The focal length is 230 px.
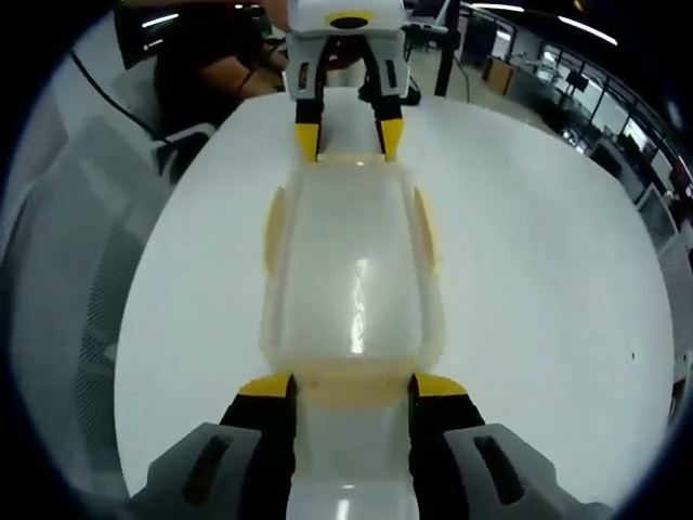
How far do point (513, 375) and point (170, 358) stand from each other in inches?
9.77

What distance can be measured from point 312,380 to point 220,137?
335 mm

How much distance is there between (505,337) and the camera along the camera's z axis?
0.13 meters

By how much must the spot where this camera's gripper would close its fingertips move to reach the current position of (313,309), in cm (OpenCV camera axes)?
(-3.3, -3.1, 0.4)

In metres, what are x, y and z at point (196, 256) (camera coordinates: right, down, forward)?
(-0.128, -0.009, 0.161)

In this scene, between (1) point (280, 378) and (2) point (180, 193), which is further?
(2) point (180, 193)

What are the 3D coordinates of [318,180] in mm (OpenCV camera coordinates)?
(-26, -73, 183)

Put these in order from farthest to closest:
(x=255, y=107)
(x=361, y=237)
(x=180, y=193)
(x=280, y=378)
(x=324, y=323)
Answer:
(x=255, y=107) → (x=180, y=193) → (x=361, y=237) → (x=324, y=323) → (x=280, y=378)

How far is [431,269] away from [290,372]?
111 millimetres

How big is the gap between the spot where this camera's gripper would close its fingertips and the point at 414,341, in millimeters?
29

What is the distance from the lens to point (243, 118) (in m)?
0.28

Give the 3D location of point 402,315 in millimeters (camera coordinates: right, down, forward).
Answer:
(32, 30, 134)

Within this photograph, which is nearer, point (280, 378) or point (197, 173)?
point (280, 378)

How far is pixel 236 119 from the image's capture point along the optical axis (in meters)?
0.28

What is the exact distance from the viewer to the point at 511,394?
0.11 metres

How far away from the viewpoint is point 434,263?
0.504ft

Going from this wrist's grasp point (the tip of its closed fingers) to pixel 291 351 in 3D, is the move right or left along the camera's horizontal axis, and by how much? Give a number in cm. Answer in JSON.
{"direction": "left", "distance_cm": 4.4}

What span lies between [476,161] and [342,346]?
253 mm

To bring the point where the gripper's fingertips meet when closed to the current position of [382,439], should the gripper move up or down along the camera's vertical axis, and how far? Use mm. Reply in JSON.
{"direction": "down", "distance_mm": 44}

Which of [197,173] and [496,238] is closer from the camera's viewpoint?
[496,238]

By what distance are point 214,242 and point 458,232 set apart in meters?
0.20

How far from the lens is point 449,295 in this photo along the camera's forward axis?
0.15m

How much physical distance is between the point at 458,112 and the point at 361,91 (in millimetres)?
172

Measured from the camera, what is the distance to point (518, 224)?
18.0 centimetres

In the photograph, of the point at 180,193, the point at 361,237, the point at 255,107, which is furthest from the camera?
the point at 255,107

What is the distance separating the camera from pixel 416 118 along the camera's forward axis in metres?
0.27

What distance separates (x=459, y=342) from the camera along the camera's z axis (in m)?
0.13
